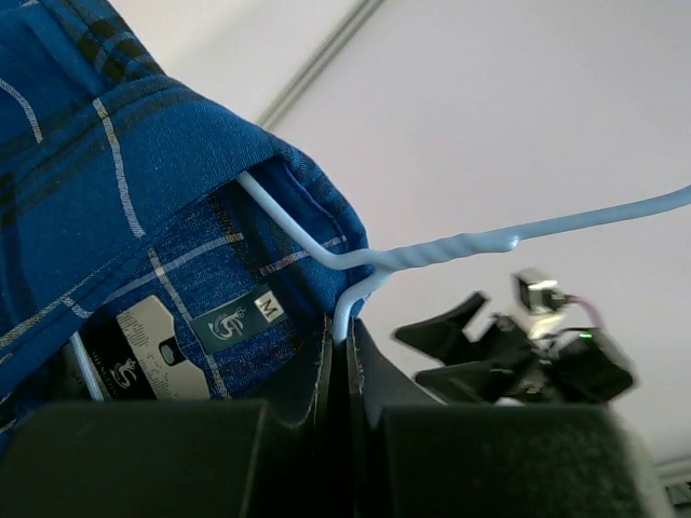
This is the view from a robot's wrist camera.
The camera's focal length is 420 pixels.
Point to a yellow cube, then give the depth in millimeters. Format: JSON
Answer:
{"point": null, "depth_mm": null}
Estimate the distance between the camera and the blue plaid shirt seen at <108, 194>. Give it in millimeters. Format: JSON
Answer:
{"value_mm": 132}
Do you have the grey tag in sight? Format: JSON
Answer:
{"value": true}
